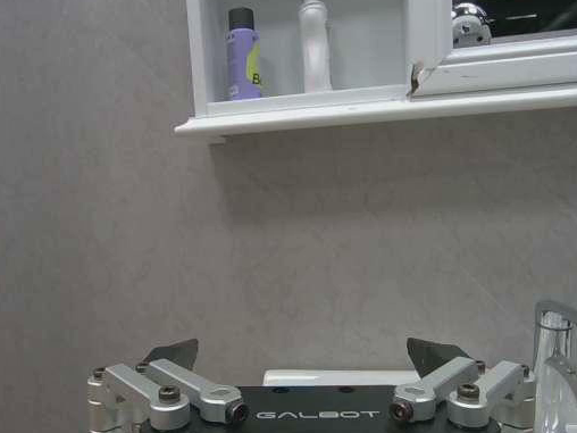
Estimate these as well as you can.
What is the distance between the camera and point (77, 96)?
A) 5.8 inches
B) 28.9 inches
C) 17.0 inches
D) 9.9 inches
B)

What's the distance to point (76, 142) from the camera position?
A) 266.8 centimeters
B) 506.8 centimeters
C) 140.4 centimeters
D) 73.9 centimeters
D)

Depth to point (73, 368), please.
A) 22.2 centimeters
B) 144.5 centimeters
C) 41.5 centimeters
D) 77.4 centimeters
D)

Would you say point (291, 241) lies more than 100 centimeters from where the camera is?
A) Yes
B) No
B)

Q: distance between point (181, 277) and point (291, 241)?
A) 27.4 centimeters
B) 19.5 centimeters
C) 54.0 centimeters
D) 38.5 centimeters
B)

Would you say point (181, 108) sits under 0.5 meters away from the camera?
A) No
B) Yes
A)

